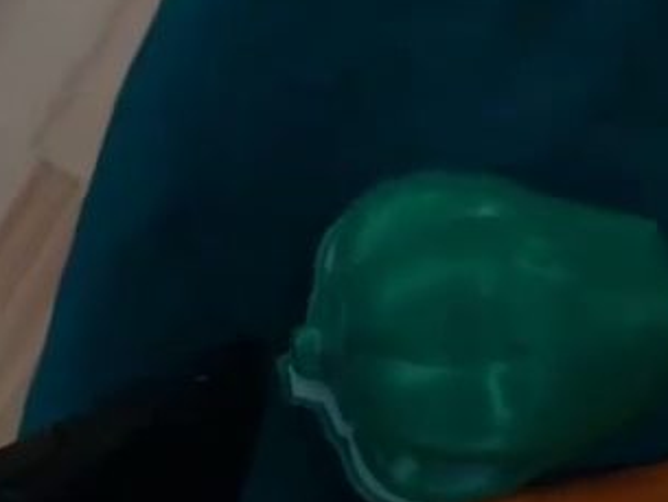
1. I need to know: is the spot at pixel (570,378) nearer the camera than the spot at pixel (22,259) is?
yes
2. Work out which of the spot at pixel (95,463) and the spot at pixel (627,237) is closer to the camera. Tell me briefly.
The spot at pixel (95,463) is in front.
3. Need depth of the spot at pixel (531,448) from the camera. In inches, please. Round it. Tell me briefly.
3 in from the camera.
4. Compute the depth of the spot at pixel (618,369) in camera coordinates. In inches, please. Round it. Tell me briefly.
Depth: 3 in.
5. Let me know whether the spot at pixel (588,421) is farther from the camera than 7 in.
no
